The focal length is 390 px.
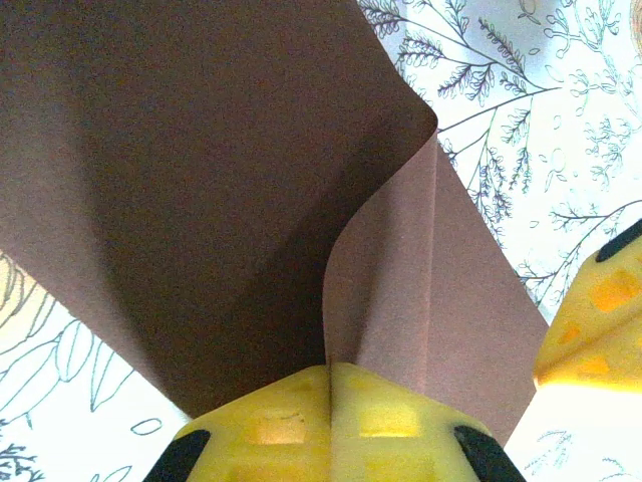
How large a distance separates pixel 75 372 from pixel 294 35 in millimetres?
84

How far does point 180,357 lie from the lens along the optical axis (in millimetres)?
79

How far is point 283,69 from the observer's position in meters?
0.090

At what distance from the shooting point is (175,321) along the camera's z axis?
0.259ft

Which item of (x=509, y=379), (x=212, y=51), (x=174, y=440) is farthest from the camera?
(x=509, y=379)

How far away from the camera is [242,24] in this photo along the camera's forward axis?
8.5 centimetres

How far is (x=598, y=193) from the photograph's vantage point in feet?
0.511

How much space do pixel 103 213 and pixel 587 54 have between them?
178mm

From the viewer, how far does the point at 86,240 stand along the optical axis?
0.072 metres

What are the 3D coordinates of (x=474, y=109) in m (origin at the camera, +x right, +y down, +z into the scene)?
(0.047, -0.041, 0.121)

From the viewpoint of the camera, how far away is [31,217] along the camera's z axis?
0.222 ft

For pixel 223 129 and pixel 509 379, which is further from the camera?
pixel 509 379

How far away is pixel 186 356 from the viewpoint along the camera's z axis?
0.080 meters

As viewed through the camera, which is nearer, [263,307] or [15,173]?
[15,173]

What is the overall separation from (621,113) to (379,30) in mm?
127

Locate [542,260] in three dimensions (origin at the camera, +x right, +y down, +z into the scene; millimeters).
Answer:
(77, 7, 138)

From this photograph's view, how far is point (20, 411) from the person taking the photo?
0.220 ft

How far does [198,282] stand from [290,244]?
2.2cm

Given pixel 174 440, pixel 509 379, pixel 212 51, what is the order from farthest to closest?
pixel 509 379
pixel 212 51
pixel 174 440

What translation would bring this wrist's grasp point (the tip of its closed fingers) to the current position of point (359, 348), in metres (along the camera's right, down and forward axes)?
(0.007, -0.007, 0.005)

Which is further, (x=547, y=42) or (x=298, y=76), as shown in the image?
(x=547, y=42)

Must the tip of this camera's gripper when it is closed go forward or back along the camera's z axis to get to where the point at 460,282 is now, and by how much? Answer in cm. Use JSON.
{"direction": "forward", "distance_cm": 2.4}

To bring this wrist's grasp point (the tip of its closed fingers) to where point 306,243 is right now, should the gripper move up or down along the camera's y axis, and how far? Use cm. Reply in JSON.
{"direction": "up", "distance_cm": 3.4}

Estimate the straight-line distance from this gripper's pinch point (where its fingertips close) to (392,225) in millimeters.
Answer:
43

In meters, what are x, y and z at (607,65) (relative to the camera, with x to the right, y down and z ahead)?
(0.116, -0.072, 0.158)

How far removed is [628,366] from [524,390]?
62 mm
